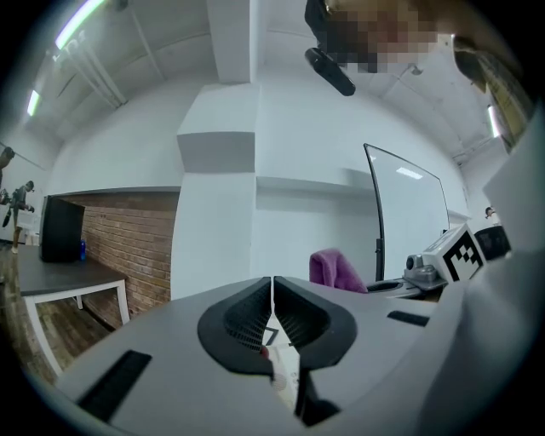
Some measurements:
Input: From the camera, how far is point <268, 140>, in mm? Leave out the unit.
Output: 743
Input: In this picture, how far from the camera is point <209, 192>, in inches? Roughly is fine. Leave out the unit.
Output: 24
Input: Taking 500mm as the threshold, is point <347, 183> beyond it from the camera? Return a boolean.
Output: True
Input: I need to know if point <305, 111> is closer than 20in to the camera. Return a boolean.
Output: False
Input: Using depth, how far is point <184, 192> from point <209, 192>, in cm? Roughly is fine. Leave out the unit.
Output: 15
